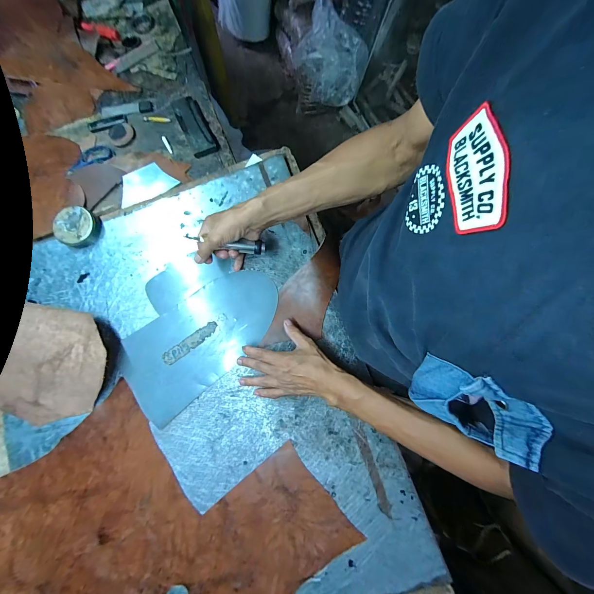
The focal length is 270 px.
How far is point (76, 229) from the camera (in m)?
0.51
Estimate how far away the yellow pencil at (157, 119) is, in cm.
60.3
